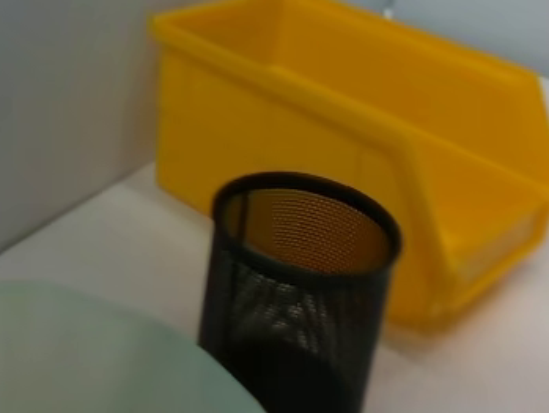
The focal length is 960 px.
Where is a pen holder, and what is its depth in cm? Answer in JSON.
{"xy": [296, 311], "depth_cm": 39.3}
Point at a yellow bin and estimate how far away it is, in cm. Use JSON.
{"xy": [350, 122], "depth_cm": 49.3}
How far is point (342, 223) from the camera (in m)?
0.452
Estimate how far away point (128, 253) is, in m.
0.568
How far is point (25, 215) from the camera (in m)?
0.564
